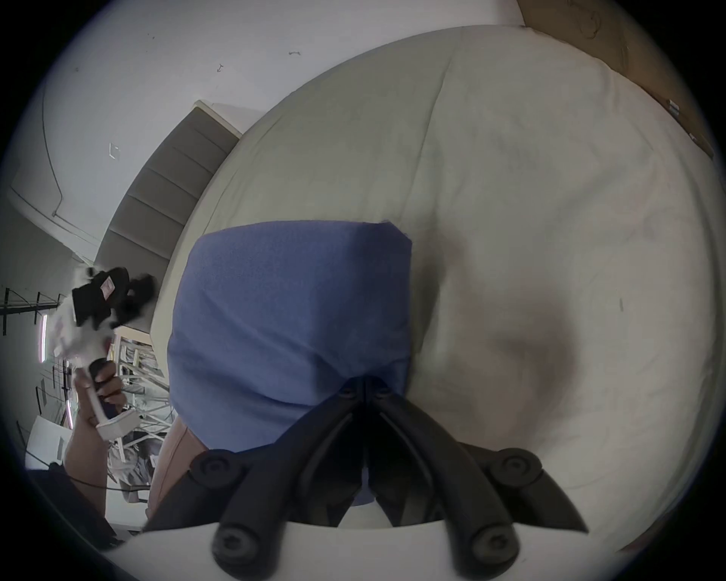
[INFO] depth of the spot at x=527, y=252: 0.086 m
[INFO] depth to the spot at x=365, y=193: 0.151 m
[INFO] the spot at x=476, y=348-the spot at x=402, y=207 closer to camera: the spot at x=476, y=348
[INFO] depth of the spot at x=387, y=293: 0.108 m
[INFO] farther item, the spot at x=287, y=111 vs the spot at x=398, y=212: the spot at x=287, y=111
